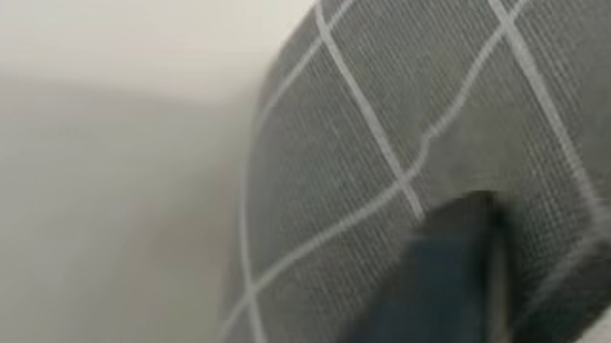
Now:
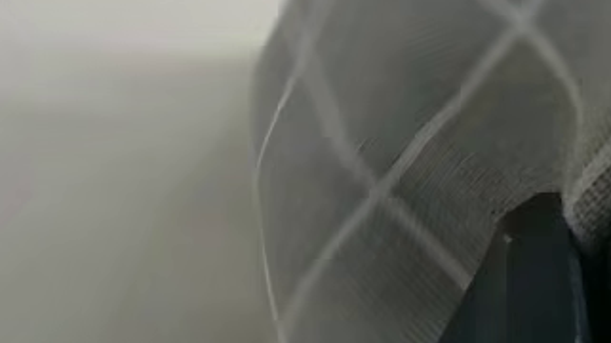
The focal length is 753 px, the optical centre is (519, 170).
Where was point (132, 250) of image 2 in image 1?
[152, 191]
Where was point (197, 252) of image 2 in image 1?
[212, 199]
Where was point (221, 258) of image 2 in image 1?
[234, 206]
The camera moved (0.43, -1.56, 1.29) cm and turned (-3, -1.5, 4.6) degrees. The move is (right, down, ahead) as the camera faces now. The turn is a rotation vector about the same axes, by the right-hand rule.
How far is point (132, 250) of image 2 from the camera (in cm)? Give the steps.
Match in image 1: (152, 191)
Lens distortion: small
Corrected for the turn = (152, 191) rotated by (3, 1.5, -4.6) degrees = (178, 180)
Parallax in y = 180 - 250 = -70 px
Pixels from centre = 180 - 170 = 10 px
Depth = (focal length × move down - pixels from centre × move ahead) / parallax = (753 × (-1.56) - 10 × 1.29) / (-70) = (-1174.68 - 12.9) / (-70) = -1187.58 / (-70) = 17.0 cm
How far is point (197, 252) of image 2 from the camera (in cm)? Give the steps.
Match in image 1: (212, 199)
Lens distortion: small
Corrected for the turn = (212, 199) rotated by (3, 1.5, -4.6) degrees = (237, 183)
Parallax in y = 183 - 252 = -69 px
Pixels from centre = 183 - 170 = 13 px
Depth = (focal length × move down - pixels from centre × move ahead) / parallax = (753 × (-1.56) - 13 × 1.29) / (-69) = (-1174.68 - 16.77) / (-69) = -1191.45 / (-69) = 17.3 cm
